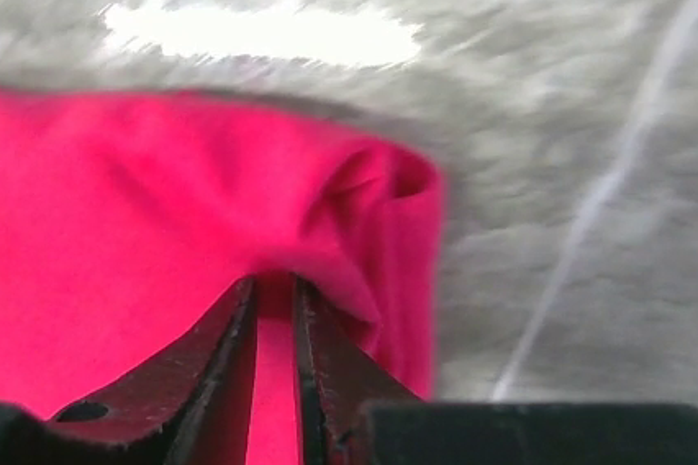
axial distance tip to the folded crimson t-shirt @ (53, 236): 2 centimeters
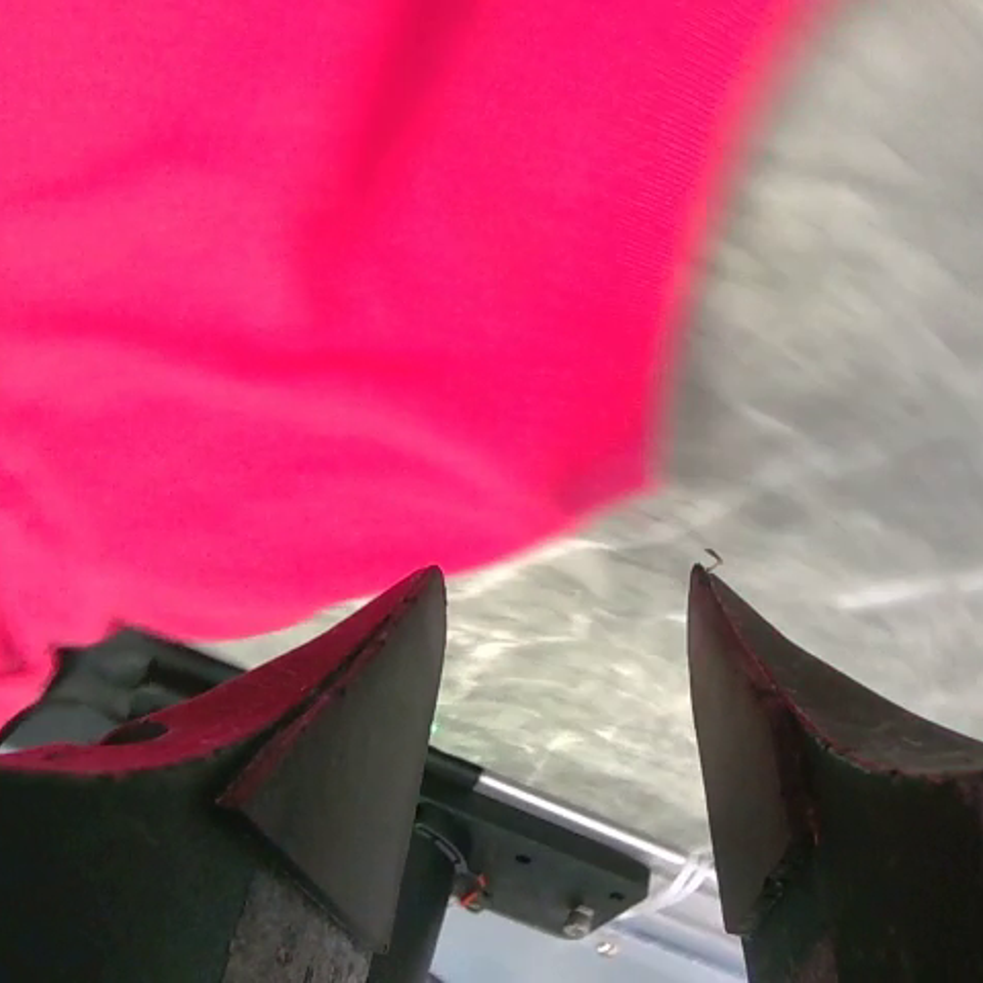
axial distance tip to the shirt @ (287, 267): 5 centimeters
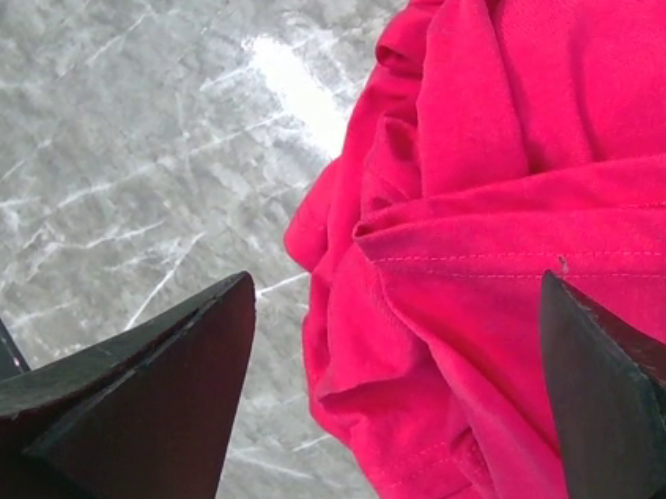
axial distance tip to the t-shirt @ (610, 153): 5 centimeters
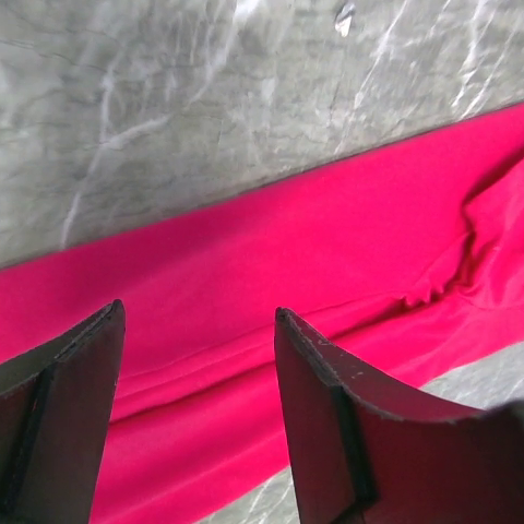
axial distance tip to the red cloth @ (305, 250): 7 centimeters
